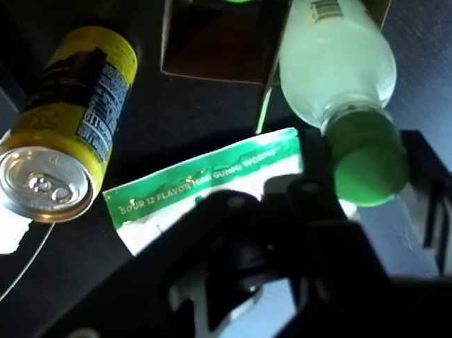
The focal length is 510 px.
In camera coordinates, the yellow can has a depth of 27 cm.
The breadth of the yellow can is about 5 cm.
